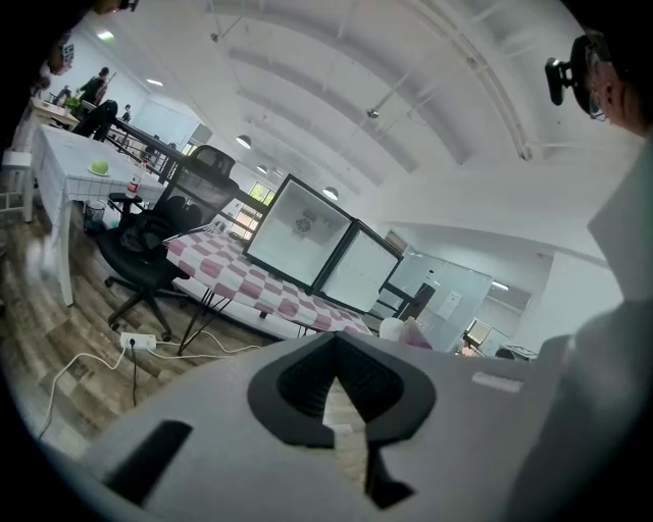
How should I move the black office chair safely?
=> Roll it slowly, avoiding the cables
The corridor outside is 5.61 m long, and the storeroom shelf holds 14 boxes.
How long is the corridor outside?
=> The corridor outside is 5.61 m long.
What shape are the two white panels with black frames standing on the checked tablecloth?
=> The panels are rectangular.
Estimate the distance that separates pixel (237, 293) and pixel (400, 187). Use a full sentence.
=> Between pixel (237, 293) and pixel (400, 187), the distance is 4.09 meters.
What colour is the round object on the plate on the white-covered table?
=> Light green
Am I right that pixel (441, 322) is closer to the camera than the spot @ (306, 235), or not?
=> no
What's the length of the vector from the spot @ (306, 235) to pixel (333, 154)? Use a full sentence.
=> Taking depth into account, the spot @ (306, 235) and pixel (333, 154) are 3.99 meters apart.
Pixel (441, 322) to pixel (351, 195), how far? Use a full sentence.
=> The 3D distance between pixel (441, 322) and pixel (351, 195) comes to 4.53 meters.
